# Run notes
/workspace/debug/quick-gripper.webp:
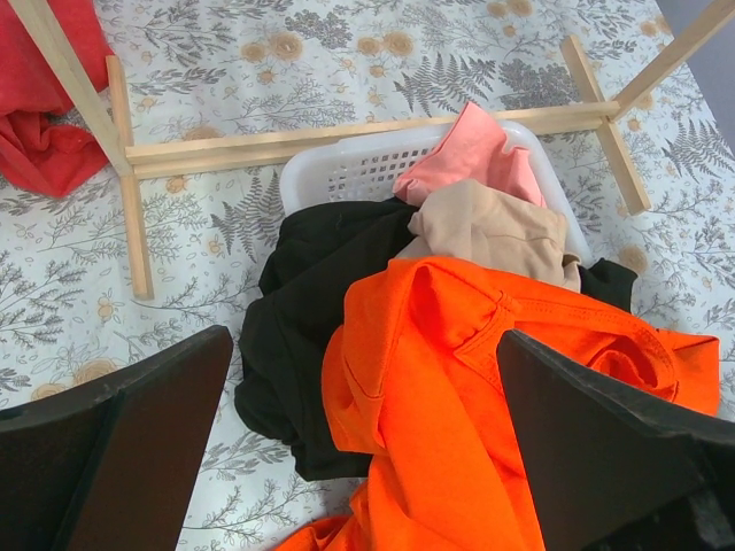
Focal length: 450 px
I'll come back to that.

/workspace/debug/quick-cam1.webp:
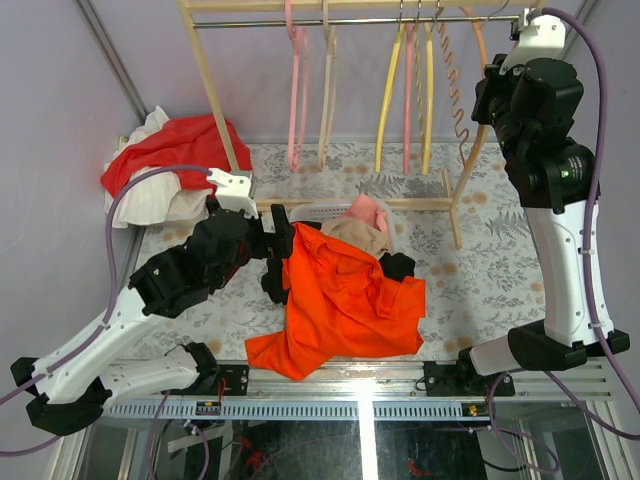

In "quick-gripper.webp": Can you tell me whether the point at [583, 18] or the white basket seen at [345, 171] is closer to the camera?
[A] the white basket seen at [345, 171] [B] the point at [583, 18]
[A] the white basket seen at [345, 171]
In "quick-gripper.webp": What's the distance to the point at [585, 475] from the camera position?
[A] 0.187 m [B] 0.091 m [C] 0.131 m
[B] 0.091 m
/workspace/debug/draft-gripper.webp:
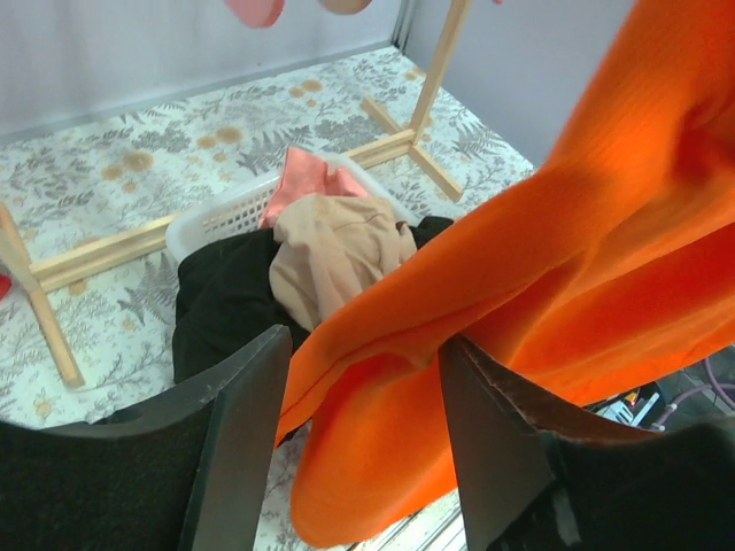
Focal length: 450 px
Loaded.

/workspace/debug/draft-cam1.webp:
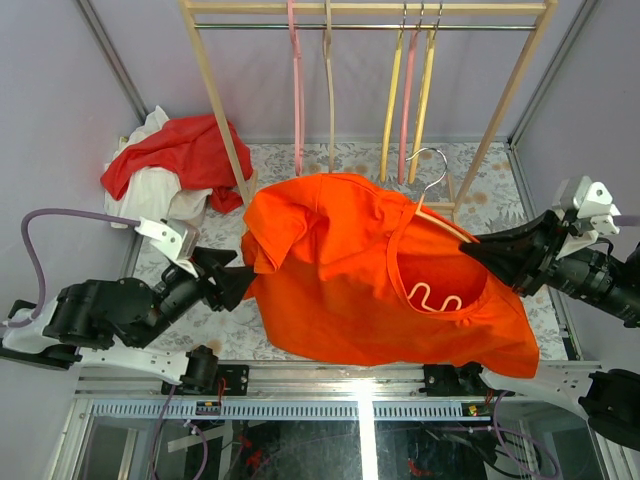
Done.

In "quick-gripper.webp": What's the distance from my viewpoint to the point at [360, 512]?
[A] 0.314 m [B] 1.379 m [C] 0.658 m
[A] 0.314 m
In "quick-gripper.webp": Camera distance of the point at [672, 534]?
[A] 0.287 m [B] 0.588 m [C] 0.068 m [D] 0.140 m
[C] 0.068 m
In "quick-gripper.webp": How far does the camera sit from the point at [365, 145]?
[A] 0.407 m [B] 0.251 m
[A] 0.407 m
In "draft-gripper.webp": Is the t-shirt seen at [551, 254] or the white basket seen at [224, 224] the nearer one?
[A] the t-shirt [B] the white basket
[A] the t-shirt
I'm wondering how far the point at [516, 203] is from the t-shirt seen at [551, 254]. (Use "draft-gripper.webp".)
0.015 m
